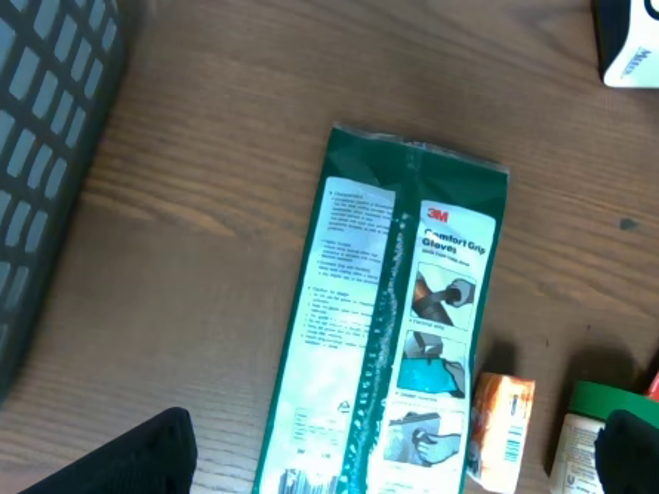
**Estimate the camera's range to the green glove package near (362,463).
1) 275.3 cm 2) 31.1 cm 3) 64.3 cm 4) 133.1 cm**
2

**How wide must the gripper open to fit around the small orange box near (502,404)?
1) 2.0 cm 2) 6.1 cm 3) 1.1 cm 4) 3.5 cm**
4

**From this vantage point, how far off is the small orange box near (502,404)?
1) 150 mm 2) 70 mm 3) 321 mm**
3

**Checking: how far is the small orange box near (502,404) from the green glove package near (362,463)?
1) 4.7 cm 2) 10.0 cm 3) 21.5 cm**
2

